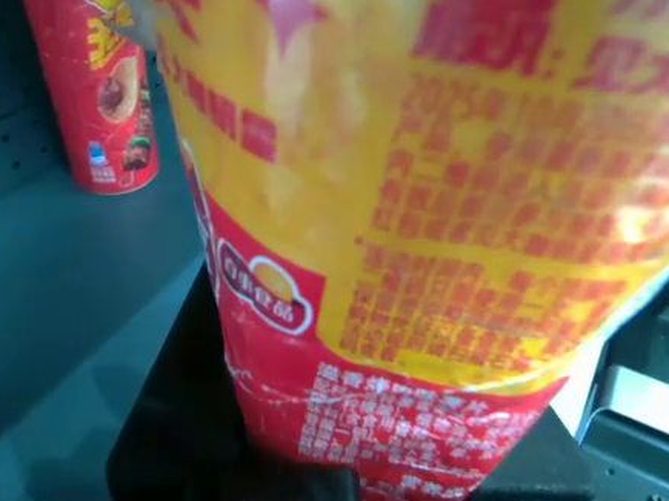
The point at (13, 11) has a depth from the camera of 292 mm.
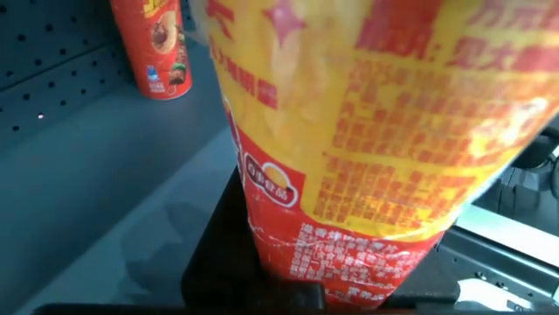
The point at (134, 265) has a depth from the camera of 228 mm.
